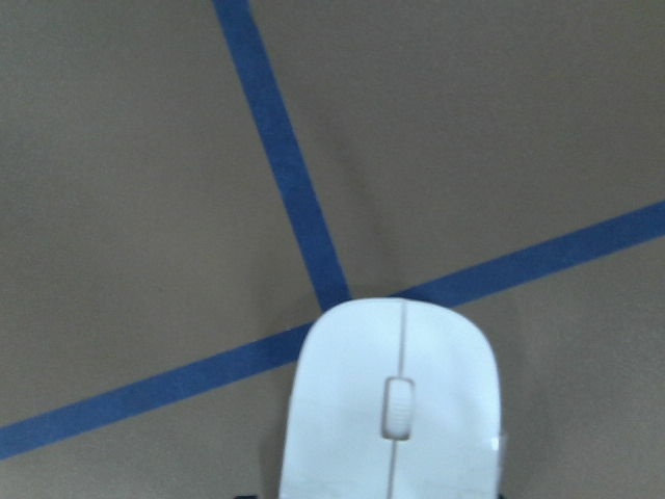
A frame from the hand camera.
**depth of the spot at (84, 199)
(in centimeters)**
15.2

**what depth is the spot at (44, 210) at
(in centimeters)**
15.2

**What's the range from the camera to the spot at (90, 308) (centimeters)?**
15.5

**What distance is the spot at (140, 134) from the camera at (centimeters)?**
14.9

